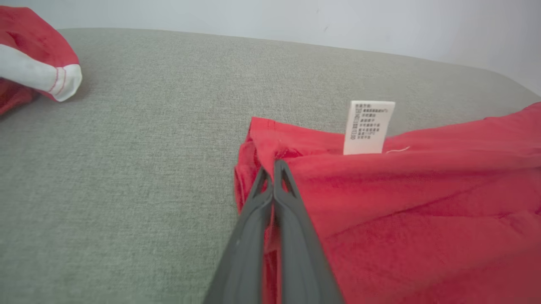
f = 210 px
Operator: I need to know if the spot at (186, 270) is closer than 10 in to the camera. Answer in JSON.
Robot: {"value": true}
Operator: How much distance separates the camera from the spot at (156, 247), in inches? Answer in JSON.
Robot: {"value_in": 5}
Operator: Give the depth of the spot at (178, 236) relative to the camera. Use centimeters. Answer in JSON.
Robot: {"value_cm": 12}
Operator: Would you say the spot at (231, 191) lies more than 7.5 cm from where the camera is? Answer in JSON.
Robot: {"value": true}
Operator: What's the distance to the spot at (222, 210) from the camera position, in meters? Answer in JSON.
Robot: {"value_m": 0.13}
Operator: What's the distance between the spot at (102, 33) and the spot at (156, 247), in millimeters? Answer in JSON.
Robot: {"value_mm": 346}
